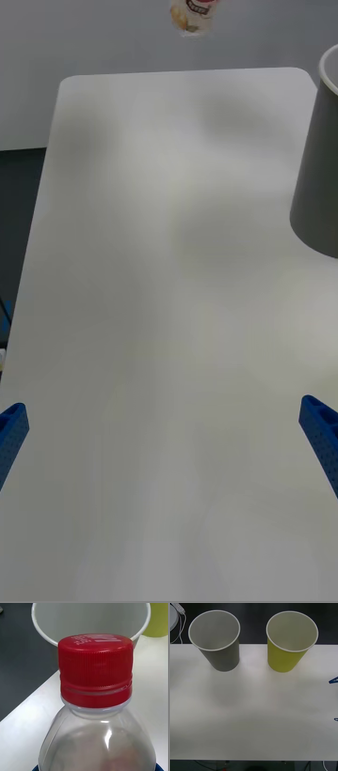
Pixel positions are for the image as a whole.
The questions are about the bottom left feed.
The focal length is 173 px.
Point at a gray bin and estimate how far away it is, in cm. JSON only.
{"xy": [91, 613], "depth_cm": 41.6}
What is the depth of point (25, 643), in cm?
157.5
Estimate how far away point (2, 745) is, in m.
0.43
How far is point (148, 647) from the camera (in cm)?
55.6
